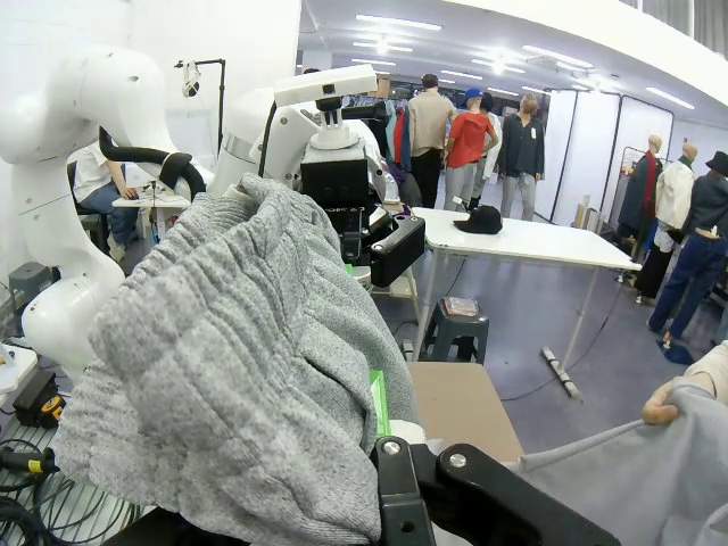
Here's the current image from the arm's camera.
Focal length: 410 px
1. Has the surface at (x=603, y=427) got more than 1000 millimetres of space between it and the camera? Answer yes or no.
yes
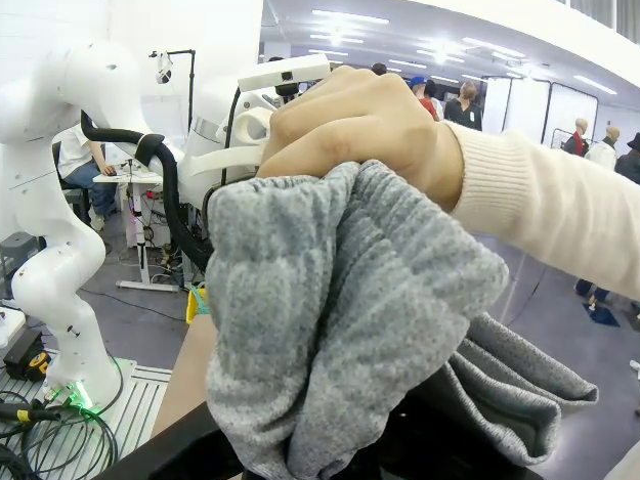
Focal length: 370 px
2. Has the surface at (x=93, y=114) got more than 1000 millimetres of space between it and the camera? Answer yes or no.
no
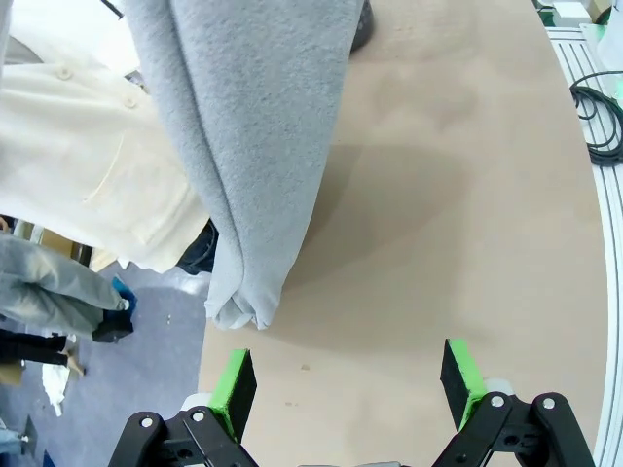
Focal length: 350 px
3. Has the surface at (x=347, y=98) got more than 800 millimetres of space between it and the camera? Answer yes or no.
no
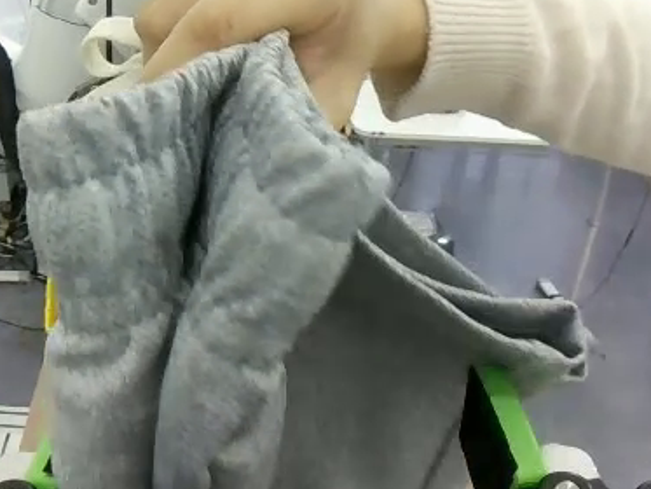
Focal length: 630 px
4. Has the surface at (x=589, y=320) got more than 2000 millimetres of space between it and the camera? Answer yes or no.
yes
